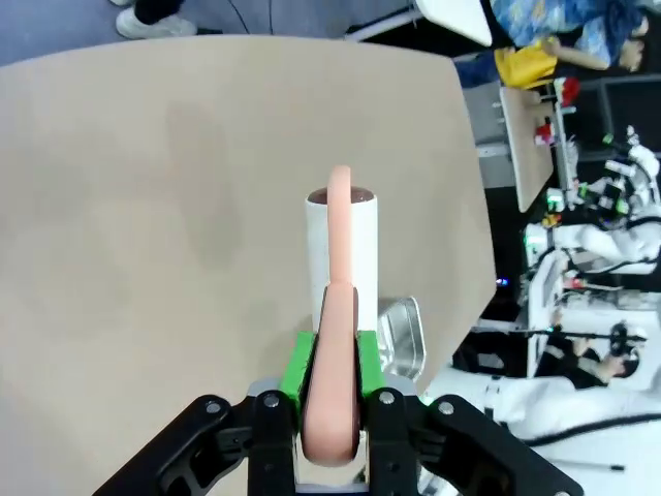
Give me the depth of the white roller at (363, 258). (Unit: centimeters)
Roughly 20.3 centimetres.

Give me the depth of the table at (155, 207). (Unit: centimeters)
Roughly 29.6 centimetres.

Give me the depth of point (287, 111). (Unit: centimeters)
Roughly 40.7 centimetres.

Give me the depth of point (51, 199). (Unit: centimeters)
Roughly 22.8 centimetres.

Give me the depth of point (62, 458). (Unit: centimeters)
Roughly 21.5 centimetres.

Give me the depth of point (81, 164). (Unit: centimeters)
Roughly 24.6 centimetres.

